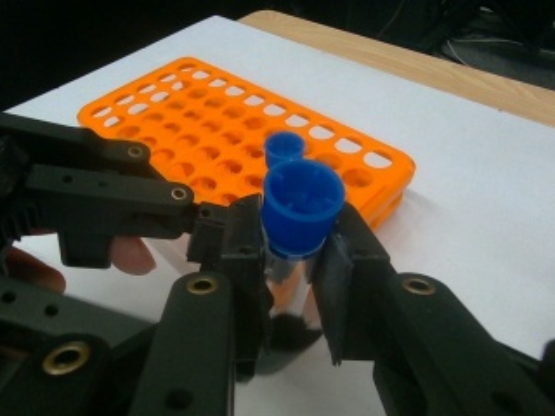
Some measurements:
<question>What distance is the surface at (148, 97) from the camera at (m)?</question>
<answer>0.308 m</answer>
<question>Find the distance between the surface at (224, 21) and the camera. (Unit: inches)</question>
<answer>20.6 in</answer>
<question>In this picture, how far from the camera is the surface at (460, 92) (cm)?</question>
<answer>40.8 cm</answer>
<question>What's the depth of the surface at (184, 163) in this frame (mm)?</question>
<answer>250 mm</answer>
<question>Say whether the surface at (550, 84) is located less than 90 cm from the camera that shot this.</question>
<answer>no</answer>
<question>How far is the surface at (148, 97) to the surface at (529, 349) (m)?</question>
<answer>0.310 m</answer>
